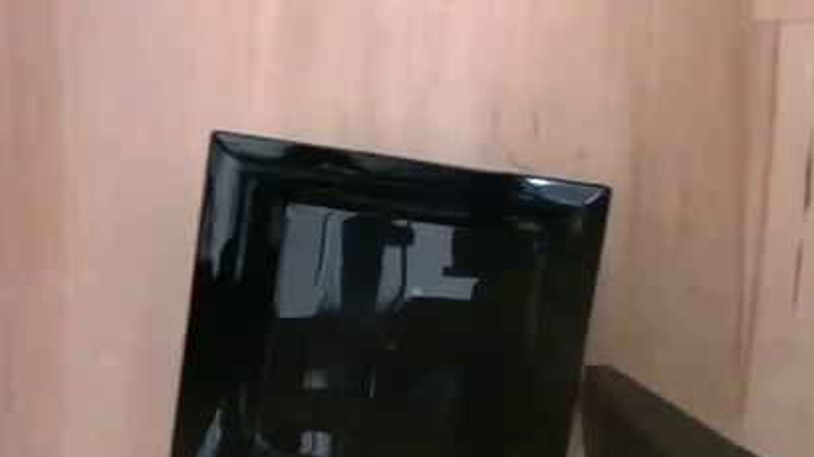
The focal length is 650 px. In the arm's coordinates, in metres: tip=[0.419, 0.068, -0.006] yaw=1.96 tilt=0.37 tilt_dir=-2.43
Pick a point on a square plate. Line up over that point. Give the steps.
Square plate: pixel (382, 350)
Spot straight below the gripper: (527, 391)
Offset right in the picture: about -0.023 m
Offset up in the picture: about 0.007 m
Picture right, in the arm's axes = (cos(yaw), sin(yaw)) = (cos(1.96), sin(1.96)) = (-0.379, 0.925)
Picture up, in the arm's axes = (-sin(yaw), cos(yaw)) = (-0.925, -0.379)
Move = offset right * picture right + offset up * picture up = -0.023 * (-0.379, 0.925) + 0.007 * (-0.925, -0.379) = (0.002, -0.024) m
Goal = tip + move = (0.419, 0.068) + (0.002, -0.024) = (0.421, 0.044) m
Length of the move = sqrt(0.002^2 + (-0.024)^2) = 0.024 m
Lined up before the move (within 0.02 m)? 0.024 >= 0.02, so no
